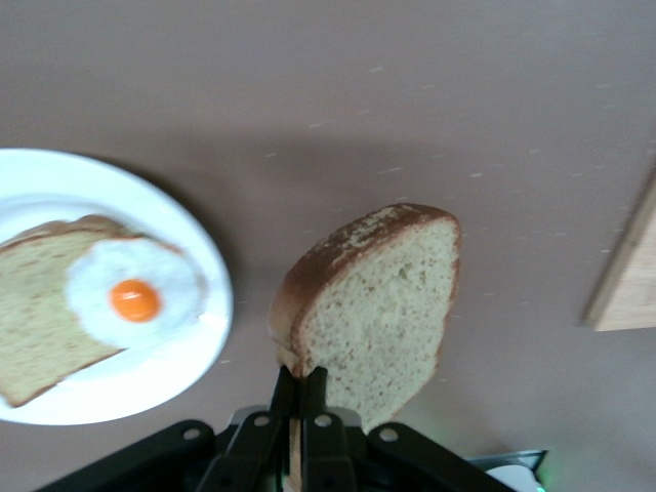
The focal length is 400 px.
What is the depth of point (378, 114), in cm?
29.3
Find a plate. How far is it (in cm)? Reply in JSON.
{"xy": [200, 359], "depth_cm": 31.8}
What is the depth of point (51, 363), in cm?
28.0
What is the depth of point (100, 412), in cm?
32.2
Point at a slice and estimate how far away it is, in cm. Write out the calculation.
Pixel: (379, 318)
Edge pixels: (323, 366), (454, 216)
Span in the image = sqrt((454 - 323)**2 + (366 - 216)**2) = 199 px
Actual span ~ 8.9 cm
Distance from the camera = focal length * actual span / span in the image = 400 * 8.9 / 199 = 17.9 cm
